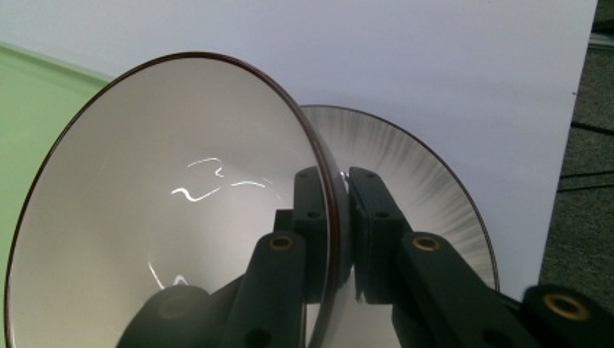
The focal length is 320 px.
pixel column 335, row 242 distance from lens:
7.5 centimeters.
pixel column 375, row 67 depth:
22.4 centimeters.
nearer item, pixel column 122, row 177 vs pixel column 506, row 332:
Pixel column 506, row 332.
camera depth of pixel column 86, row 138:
13.7 centimeters.
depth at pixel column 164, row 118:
12.7 centimeters.
